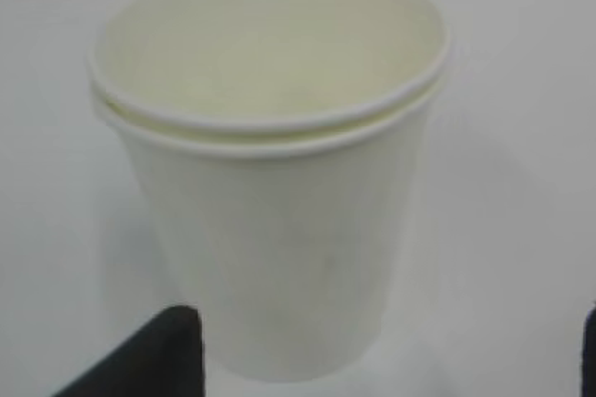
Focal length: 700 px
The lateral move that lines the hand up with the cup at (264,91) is 33 mm left.
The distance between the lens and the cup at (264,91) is 184 mm.
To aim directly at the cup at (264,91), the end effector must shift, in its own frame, up.
